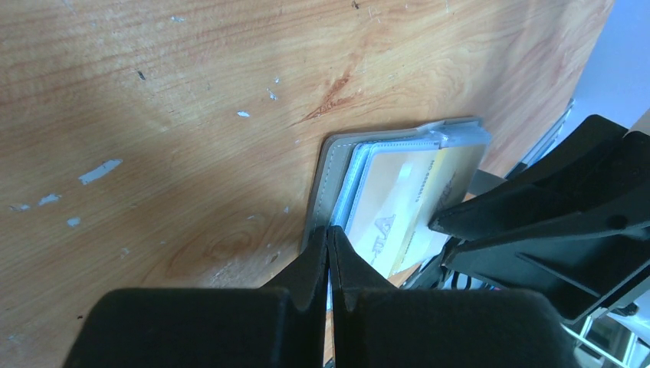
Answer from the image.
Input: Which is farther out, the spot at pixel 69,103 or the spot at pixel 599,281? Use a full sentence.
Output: Of the spot at pixel 69,103 and the spot at pixel 599,281, the one with the larger depth is the spot at pixel 599,281.
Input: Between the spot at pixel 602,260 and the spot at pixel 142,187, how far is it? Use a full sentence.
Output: As the crow flies, the spot at pixel 142,187 to the spot at pixel 602,260 is 21.8cm.
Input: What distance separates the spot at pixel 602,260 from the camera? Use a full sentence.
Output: The picture puts the spot at pixel 602,260 at a depth of 17.6cm.
